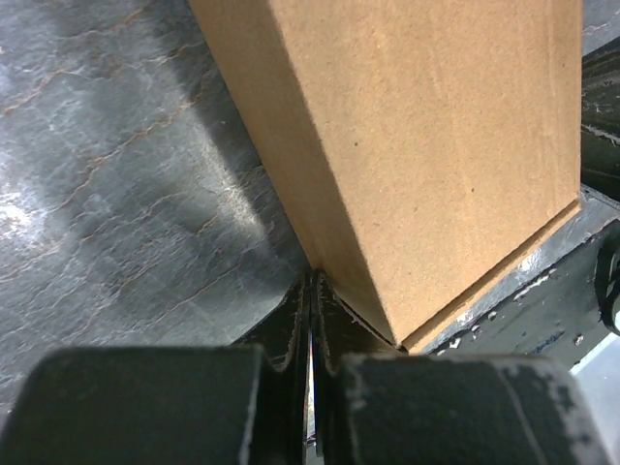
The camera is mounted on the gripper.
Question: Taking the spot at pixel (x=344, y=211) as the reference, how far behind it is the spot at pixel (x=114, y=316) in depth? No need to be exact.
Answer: 3 cm

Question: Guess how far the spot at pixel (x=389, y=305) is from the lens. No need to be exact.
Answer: 11 cm

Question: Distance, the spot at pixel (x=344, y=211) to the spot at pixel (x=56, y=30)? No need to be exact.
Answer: 8 cm

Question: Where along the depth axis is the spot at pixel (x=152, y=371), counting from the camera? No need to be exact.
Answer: 3 cm

